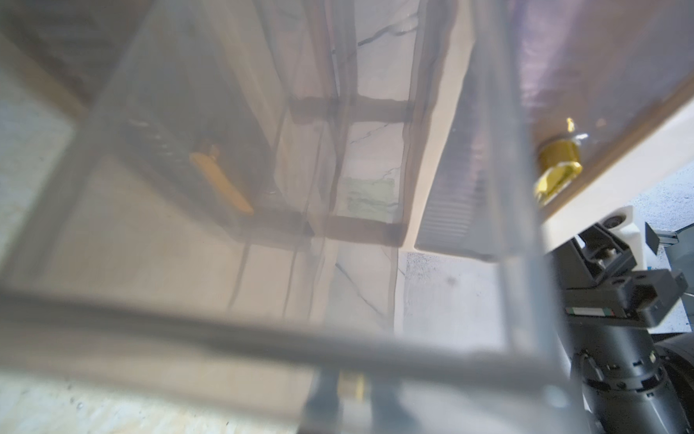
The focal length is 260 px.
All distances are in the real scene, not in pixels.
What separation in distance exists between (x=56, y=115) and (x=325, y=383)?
0.14 metres

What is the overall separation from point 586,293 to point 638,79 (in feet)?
0.53

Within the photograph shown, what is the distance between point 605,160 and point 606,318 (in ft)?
0.47

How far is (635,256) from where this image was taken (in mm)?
190

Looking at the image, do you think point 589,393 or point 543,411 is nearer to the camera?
point 543,411

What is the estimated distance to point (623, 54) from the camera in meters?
0.08

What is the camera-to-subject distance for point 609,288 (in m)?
0.17

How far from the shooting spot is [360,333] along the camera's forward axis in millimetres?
129

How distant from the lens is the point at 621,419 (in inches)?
7.93

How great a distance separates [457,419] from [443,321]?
0.207 feet

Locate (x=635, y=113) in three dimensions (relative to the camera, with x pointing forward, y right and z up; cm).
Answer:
(8.9, 9.6, 3.2)

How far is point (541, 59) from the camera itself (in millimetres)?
83

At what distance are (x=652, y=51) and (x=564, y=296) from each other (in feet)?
0.60

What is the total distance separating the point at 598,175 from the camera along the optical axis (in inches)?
4.43

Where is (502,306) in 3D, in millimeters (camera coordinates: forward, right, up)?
(107, 64, -35)

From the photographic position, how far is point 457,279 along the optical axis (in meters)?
0.14

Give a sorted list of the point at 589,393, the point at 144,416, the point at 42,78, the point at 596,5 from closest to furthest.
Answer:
the point at 596,5, the point at 42,78, the point at 144,416, the point at 589,393

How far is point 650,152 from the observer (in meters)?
0.10

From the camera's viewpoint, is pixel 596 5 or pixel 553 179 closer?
pixel 596 5

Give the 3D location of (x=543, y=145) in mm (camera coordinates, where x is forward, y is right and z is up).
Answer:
(107, 79, 27)

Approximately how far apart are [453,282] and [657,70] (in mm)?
101

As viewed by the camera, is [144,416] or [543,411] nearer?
[543,411]

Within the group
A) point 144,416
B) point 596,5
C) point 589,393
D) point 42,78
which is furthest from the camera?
point 589,393
